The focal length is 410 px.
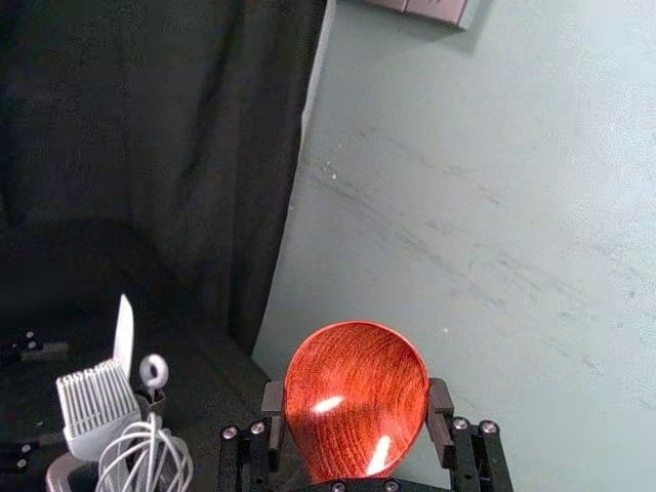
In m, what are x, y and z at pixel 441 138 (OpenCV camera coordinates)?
(0.179, -0.170, 0.635)

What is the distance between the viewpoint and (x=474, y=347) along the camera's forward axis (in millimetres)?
670

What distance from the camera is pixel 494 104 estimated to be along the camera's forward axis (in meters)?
0.572

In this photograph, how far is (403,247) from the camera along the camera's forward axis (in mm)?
721

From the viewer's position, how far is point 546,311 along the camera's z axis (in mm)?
581

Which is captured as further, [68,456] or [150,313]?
[150,313]

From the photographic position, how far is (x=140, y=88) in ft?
2.138

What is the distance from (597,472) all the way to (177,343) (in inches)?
24.88

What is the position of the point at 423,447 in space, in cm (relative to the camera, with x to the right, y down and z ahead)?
(18.8, 39.2, 78.4)

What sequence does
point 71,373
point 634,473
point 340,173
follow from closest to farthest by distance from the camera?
point 71,373, point 634,473, point 340,173

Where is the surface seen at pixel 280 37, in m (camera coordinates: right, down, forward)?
(-0.082, -0.367, 0.703)

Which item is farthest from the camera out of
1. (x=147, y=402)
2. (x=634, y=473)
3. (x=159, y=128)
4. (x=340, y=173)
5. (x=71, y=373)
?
(x=340, y=173)

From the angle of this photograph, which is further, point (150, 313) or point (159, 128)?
point (159, 128)

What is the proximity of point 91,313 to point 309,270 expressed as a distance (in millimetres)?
440

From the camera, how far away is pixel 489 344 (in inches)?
25.61

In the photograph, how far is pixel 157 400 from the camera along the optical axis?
241mm

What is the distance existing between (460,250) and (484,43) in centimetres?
30.5

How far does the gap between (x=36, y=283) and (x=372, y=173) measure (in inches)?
22.06

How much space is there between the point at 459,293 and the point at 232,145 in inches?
19.91

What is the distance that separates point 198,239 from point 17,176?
336mm

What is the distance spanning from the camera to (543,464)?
2.069 ft

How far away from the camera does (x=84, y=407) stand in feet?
0.673
